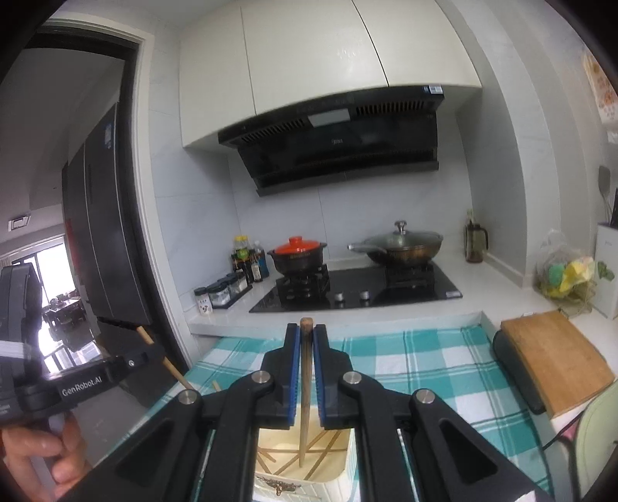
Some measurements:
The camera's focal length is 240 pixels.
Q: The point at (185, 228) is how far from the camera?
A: About 885 millimetres
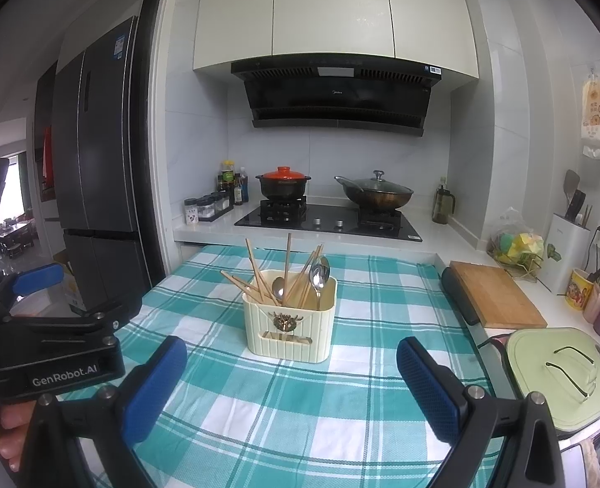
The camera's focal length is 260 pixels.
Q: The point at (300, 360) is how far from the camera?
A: About 441 millimetres
